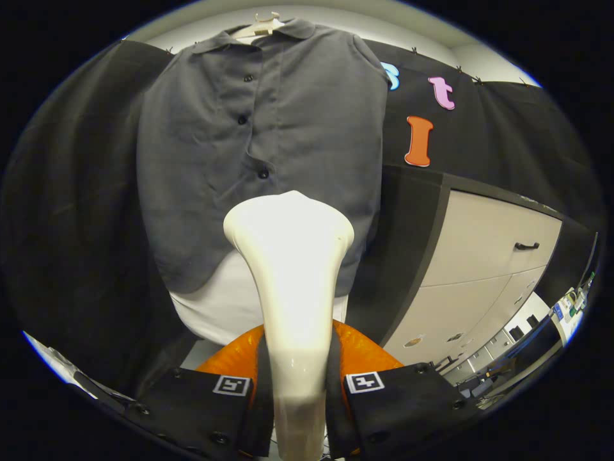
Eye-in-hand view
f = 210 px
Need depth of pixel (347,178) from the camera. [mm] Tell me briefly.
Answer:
Pixel (347,178) appears at a camera distance of 308 millimetres.
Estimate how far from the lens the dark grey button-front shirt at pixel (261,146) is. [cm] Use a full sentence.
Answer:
The z-distance from the camera to the dark grey button-front shirt at pixel (261,146) is 28.2 centimetres.
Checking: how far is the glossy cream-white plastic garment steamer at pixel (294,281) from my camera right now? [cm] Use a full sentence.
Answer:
The glossy cream-white plastic garment steamer at pixel (294,281) lies at roughly 11.8 centimetres from the camera.
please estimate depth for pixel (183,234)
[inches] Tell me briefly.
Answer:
Pixel (183,234) has a depth from the camera of 12.0 inches.
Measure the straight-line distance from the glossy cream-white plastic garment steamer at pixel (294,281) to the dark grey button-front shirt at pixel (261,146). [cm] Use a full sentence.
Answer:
distance from the glossy cream-white plastic garment steamer at pixel (294,281) to the dark grey button-front shirt at pixel (261,146) is roughly 24.8 centimetres
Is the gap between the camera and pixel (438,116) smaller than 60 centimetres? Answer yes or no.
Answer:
No
